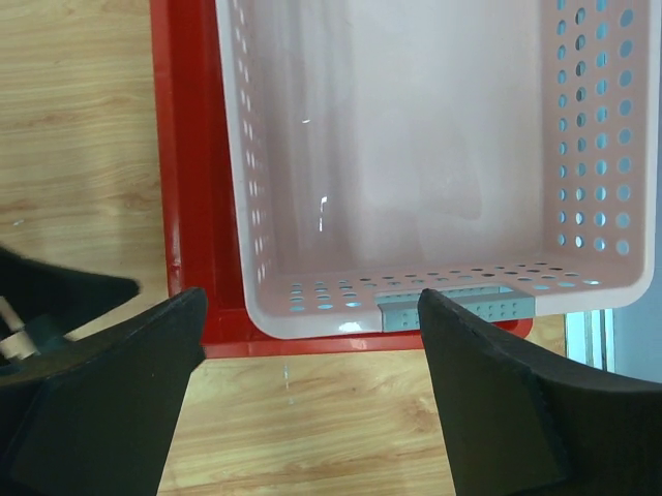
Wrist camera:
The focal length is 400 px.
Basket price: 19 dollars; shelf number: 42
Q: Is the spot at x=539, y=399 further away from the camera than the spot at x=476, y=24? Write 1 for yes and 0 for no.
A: 0
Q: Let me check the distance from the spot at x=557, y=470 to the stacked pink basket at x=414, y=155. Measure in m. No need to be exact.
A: 0.32
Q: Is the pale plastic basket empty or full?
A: The basket is empty.
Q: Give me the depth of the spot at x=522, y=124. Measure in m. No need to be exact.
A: 0.37
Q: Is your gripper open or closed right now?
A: The gripper is open, with its two fingers apart.
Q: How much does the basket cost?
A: 19 dollars
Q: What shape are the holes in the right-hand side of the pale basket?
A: Round
